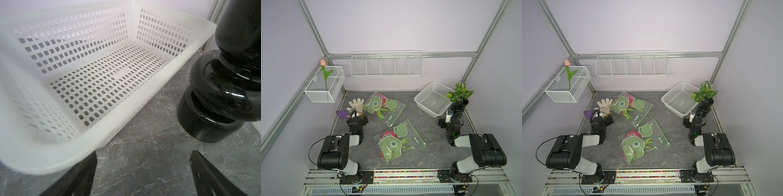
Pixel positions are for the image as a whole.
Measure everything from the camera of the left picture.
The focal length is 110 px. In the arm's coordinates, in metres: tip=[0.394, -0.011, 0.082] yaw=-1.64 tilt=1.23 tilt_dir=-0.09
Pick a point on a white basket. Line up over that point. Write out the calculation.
White basket: pixel (27, 152)
Going straight down, the gripper lands at: (140, 175)
Gap right in the image: about -0.070 m
Gap up in the image: about -0.008 m (as if seen from straight overhead; perspective puts the point's pixel above the landing spot)
Image right, in the arm's axes = (cos(yaw), sin(yaw)) = (cos(-1.64), sin(-1.64)) = (-0.069, -0.998)
Image up, in the arm's axes = (-sin(yaw), cos(yaw)) = (0.998, -0.069)
Move = gap right * image right + gap up * image up = -0.070 * (-0.069, -0.998) + (-0.008) * (0.998, -0.069) = (-0.003, 0.070) m
Target = tip + move = (0.394, -0.011) + (-0.003, 0.070) = (0.391, 0.059) m
Length of the move = sqrt((-0.003)^2 + 0.070^2) = 0.070 m
Lined up before the move (within 0.02 m)? 0.070 >= 0.02, so no
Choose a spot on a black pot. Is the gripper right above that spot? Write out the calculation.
Black pot: pixel (230, 101)
Going straight down, the gripper lands at: (140, 175)
Gap right in the image: about 0.091 m
Gap up in the image: about 0.046 m
Image right, in the arm's axes = (cos(yaw), sin(yaw)) = (cos(-1.64), sin(-1.64)) = (-0.069, -0.998)
Image up, in the arm's axes = (-sin(yaw), cos(yaw)) = (0.998, -0.069)
Move = gap right * image right + gap up * image up = 0.091 * (-0.069, -0.998) + 0.046 * (0.998, -0.069) = (0.040, -0.094) m
Target = tip + move = (0.394, -0.011) + (0.040, -0.094) = (0.434, -0.105) m
Length of the move = sqrt(0.040^2 + (-0.094)^2) = 0.102 m
Lined up (within 0.02 m)? 0.102 >= 0.02, so no
